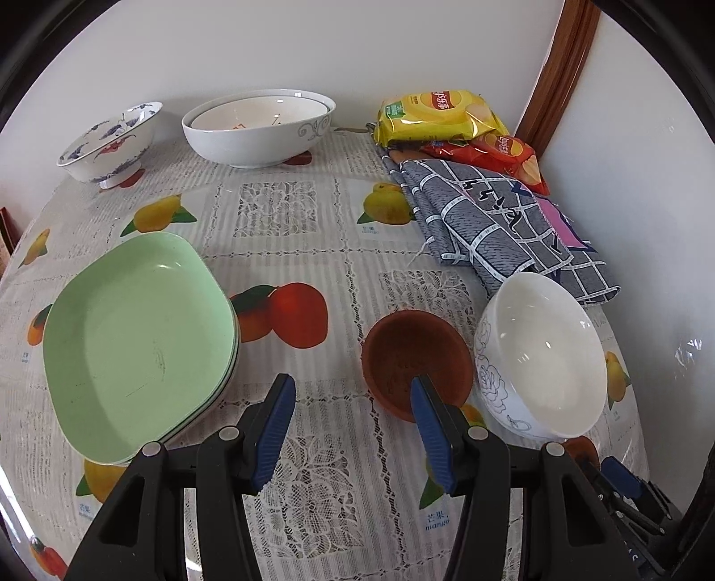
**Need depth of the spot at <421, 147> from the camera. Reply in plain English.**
Somewhere near 13.6 inches.

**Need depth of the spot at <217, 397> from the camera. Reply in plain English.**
Somewhere near 4.9 inches.

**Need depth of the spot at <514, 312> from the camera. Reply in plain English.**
Somewhere near 6.8 inches.

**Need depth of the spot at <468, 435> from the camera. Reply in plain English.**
Somewhere near 2.9 inches.

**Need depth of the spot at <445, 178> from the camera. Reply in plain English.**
Somewhere near 9.9 inches.

